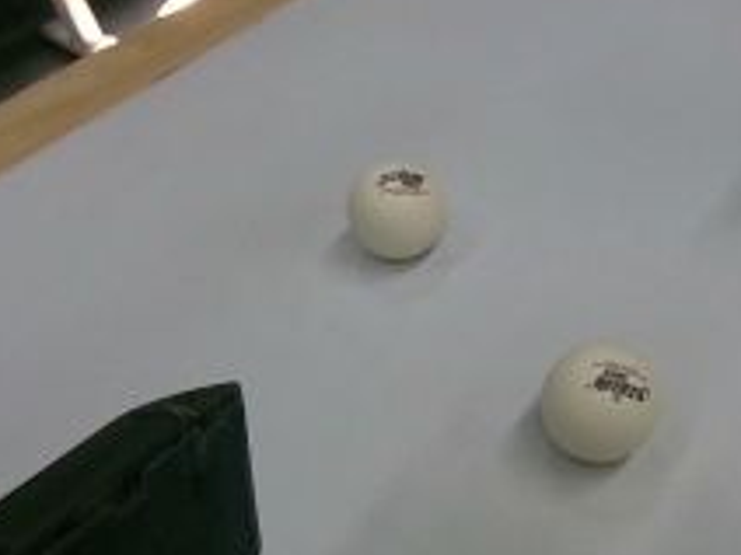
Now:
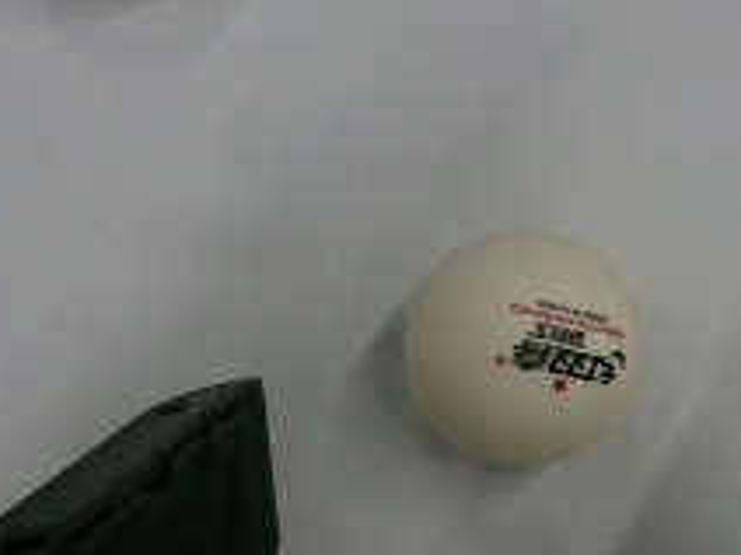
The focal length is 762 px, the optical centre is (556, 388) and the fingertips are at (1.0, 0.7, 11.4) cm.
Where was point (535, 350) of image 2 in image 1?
[604, 381]
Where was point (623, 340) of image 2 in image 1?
[648, 383]
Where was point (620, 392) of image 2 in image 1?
[650, 409]
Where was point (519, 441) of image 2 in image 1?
[598, 431]
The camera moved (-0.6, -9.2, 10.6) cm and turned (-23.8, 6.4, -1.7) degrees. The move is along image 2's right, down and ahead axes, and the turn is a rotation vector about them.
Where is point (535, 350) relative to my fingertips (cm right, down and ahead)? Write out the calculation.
Same point in image 1: (604, 381)
Lens distortion: small
Corrected for the turn = (604, 381) rotated by (23.8, -6.4, 1.7) degrees = (523, 44)
Disparity in y = 44 - 350 = -306 px
Pixels from centre = 44 - 388 = -344 px
Depth = (focal length × move down - pixels from centre × move ahead) / disparity = (762 × (-9.2) - (-344) × 10.6) / (-306) = (-7010.4 - (-3646.4)) / (-306) = -3364 / (-306) = 11.0 cm
Right of the camera = (x - centre x) × depth / focal length = (535 - 556) × 11.0 / 762 = -0.3 cm
Down from the camera = (y - centre y) × depth / focal length = (350 - 388) × 11.0 / 762 = -0.5 cm
From the fingertips = (right, down, depth) - fingertips = (-0.3, -0.5, 11.0) - (1.0, 0.7, 11.4) = (-1.3, -1.2, -0.4) cm
If I closed now, would that point be between the fingertips? maybe
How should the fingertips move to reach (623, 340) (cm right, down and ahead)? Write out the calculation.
Same point in image 1: (648, 383)
Lens distortion: small
Corrected for the turn = (648, 383) rotated by (23.8, -6.4, 1.7) degrees = (571, 49)
Disparity in y = 49 - 340 = -291 px
Pixels from centre = 49 - 388 = -339 px
Depth = (focal length × move down - pixels from centre × move ahead) / disparity = (762 × (-9.2) - (-339) × 10.6) / (-291) = (-7010.4 - (-3593.4)) / (-291) = -3417 / (-291) = 11.7 cm
Right of the camera = (x - centre x) × depth / focal length = (623 - 556) × 11.7 / 762 = 1.0 cm
Down from the camera = (y - centre y) × depth / focal length = (340 - 388) × 11.7 / 762 = -0.7 cm
From the fingertips = (right, down, depth) - fingertips = (1.0, -0.7, 11.7) - (1.0, 0.7, 11.4) = (0.0, -1.4, 0.3) cm
If I closed now, would that point be between the fingertips? maybe
